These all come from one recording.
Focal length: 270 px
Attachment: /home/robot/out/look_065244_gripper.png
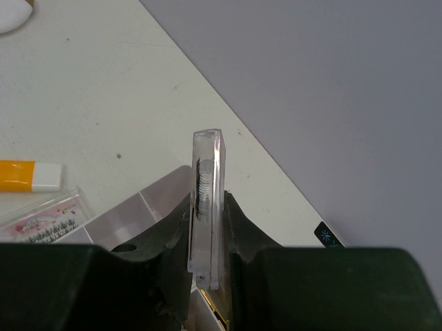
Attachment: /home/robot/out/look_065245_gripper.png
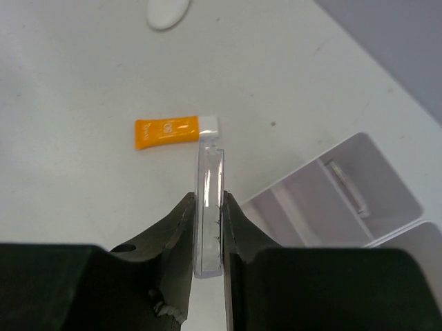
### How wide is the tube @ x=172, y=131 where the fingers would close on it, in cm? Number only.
3.4

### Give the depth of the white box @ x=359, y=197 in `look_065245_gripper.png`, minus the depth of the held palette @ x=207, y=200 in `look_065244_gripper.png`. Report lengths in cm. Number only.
16.1

